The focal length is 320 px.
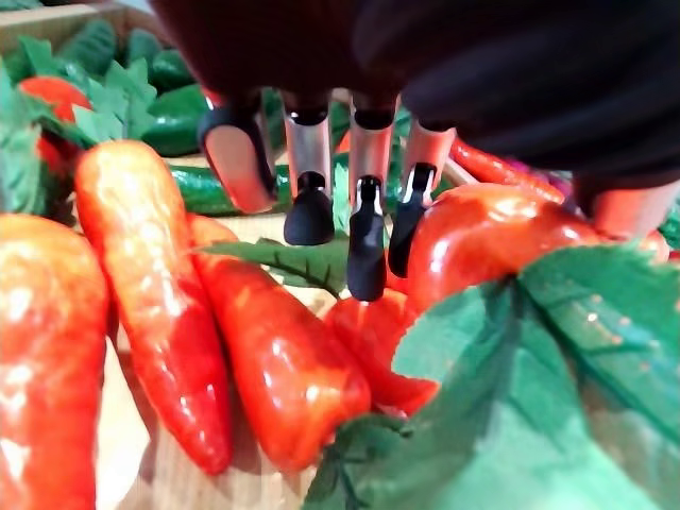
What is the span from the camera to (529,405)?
0.202 ft

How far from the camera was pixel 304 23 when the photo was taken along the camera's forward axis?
0.058 m

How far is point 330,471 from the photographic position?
0.094m

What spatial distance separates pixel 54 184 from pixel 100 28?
26.8 centimetres

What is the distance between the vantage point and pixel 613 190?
78mm

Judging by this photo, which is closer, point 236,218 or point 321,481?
point 321,481

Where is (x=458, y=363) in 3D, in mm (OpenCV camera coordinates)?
(27, 25, 80)

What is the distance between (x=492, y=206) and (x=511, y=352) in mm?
48

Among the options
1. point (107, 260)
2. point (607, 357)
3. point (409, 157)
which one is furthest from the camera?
point (107, 260)

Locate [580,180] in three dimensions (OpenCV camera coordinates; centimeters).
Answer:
(5.9, -2.2, 8.2)

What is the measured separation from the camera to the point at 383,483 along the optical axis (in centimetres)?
7.5

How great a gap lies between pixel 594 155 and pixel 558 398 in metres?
0.050

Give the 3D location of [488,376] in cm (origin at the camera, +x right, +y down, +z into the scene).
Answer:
(3.0, 2.4, 7.0)

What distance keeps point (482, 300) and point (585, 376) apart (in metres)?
0.026

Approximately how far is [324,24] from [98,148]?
0.179 m

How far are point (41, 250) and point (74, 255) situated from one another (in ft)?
0.038

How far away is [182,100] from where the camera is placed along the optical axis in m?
0.289

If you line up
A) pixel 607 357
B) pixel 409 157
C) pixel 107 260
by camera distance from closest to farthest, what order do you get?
pixel 607 357
pixel 409 157
pixel 107 260

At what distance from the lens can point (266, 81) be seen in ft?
0.248

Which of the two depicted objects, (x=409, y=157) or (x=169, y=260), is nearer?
(x=409, y=157)

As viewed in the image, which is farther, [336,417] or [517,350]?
[336,417]

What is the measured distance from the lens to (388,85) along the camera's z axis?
68mm

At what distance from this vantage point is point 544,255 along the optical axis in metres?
0.082
